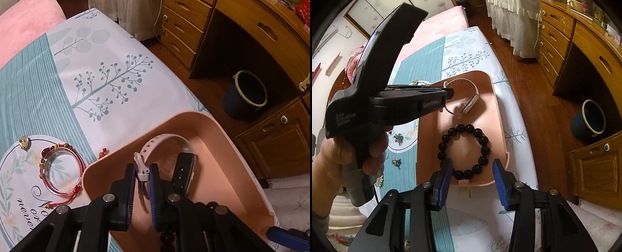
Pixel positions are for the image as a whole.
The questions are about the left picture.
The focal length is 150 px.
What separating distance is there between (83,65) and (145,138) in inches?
6.25

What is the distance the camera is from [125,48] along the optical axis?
0.214m

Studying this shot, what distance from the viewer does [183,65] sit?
986 millimetres

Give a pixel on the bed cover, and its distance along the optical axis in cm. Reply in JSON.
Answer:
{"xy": [30, 99], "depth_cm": 17.8}

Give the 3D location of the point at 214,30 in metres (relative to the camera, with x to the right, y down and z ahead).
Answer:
(0.309, -0.478, 0.624)

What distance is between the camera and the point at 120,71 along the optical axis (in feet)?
0.654

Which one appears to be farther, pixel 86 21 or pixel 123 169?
pixel 86 21

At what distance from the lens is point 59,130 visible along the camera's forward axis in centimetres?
16.6

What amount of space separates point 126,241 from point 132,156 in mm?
81

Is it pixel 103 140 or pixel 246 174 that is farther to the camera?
pixel 103 140

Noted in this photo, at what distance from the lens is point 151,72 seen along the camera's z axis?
0.656 feet

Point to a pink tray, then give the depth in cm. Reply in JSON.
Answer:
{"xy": [230, 144], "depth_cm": 12.6}

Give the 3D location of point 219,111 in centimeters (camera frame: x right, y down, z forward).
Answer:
(42.0, -9.1, 93.3)

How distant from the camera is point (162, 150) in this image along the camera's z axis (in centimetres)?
16.2

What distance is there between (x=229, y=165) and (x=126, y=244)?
4.88 inches

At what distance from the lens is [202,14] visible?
0.559 meters

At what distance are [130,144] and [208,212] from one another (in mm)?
78

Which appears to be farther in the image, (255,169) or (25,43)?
(255,169)

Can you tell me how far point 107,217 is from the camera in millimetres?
66
